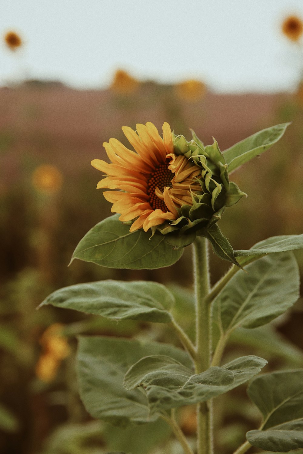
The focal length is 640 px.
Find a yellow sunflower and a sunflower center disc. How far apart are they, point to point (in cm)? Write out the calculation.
Yellow sunflower: pixel (166, 180), depth ~ 52.2 cm
Sunflower center disc: pixel (160, 183), depth ~ 52.1 cm
Offset across the image ~ 0.5 cm
Depth offset = 52.2 - 52.1 = 0.1 cm
Distance = sqrt(offset across the image**2 + depth offset**2) = sqrt(0.5**2 + 0.1**2) = 0.5 cm
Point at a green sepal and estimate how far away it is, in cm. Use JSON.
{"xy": [219, 244], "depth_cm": 46.8}
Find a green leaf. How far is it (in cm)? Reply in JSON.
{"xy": [185, 382], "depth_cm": 43.3}
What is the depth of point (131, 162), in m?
0.510
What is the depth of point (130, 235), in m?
0.508
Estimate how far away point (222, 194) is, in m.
0.488
